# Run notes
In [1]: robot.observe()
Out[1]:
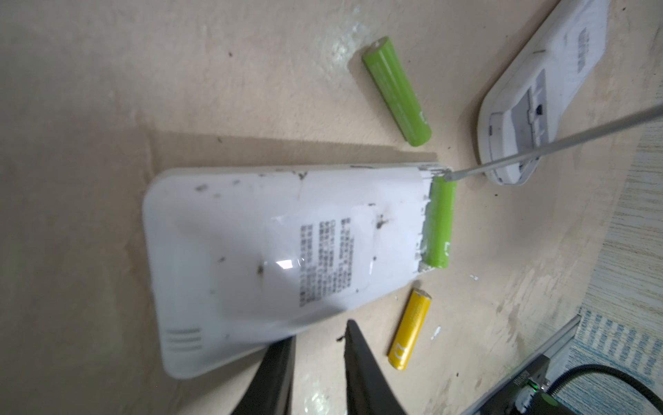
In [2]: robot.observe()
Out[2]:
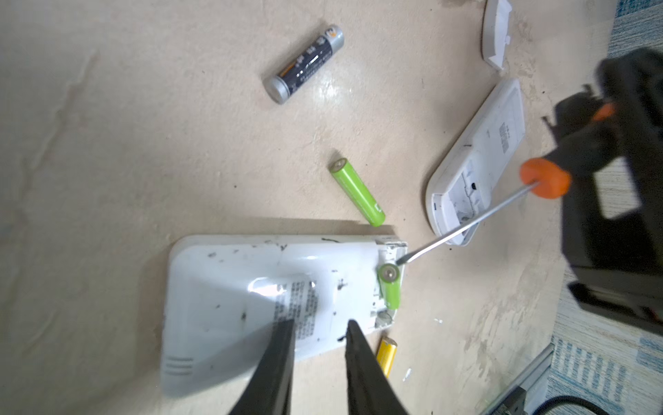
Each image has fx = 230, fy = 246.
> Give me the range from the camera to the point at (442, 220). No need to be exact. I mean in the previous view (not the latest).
10 cm
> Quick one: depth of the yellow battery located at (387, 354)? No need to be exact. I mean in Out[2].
15 cm
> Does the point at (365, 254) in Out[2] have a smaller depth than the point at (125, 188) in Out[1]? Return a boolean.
false
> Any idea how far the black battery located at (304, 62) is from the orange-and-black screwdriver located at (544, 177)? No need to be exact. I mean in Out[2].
12 cm
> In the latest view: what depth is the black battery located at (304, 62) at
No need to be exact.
10 cm
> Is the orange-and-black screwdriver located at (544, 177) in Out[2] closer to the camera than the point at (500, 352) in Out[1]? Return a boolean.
true
